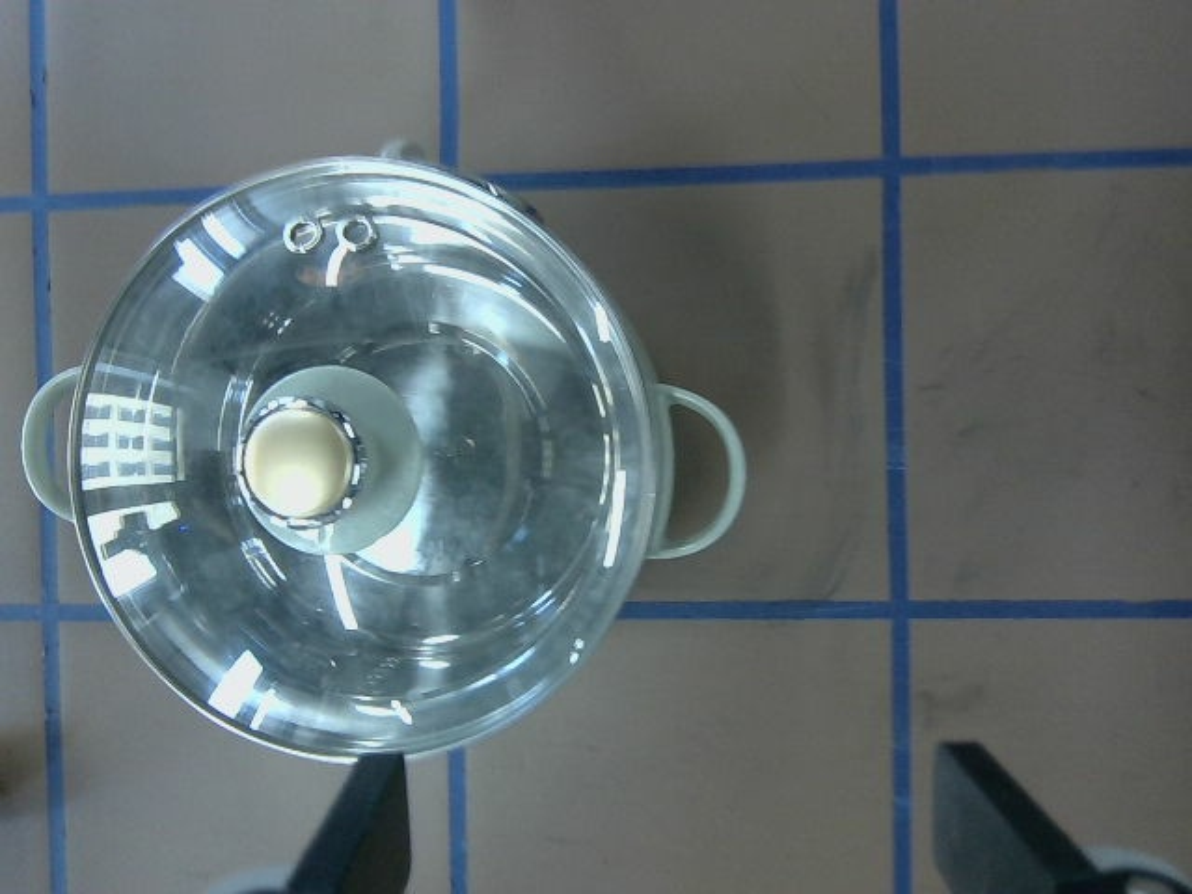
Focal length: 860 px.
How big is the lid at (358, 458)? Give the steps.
Actual span ~ 24.2 cm
Opposite edges: (135, 272), (587, 649)
Apparent span = sqrt((587 - 135)**2 + (649 - 272)**2) = 589 px
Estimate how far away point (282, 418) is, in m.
0.290
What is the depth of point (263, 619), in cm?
39.0
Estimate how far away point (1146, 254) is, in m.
0.453
